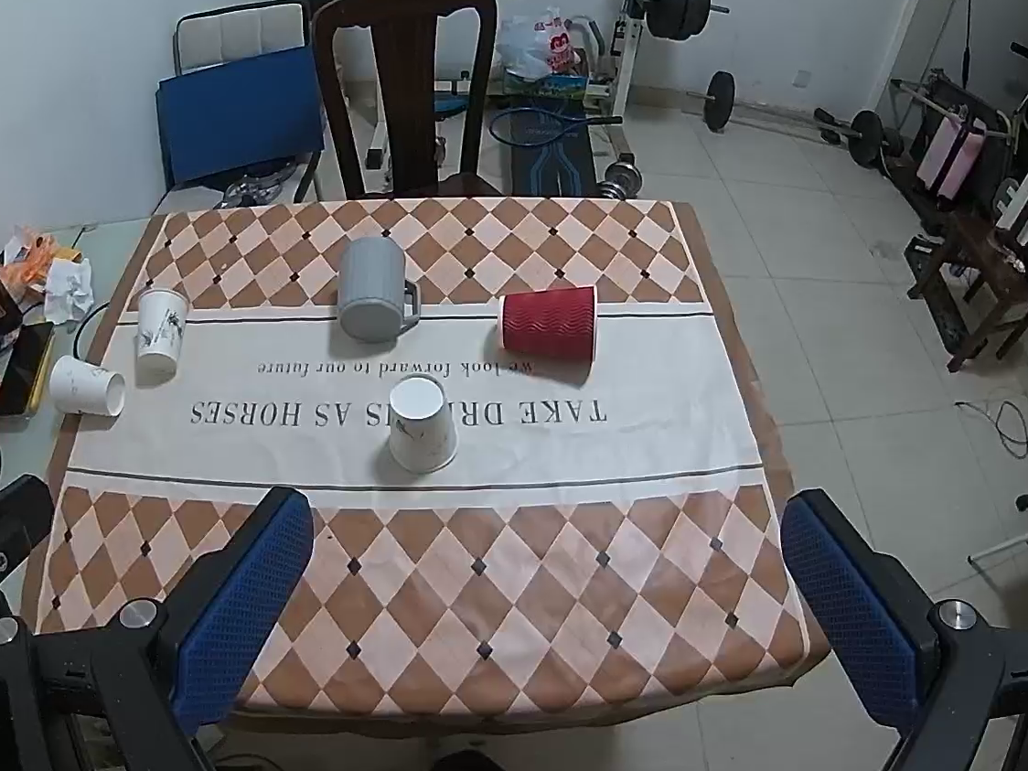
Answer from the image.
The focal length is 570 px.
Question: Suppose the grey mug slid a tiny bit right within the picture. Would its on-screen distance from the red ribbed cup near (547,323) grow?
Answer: No

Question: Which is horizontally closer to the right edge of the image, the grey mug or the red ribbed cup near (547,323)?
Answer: The red ribbed cup

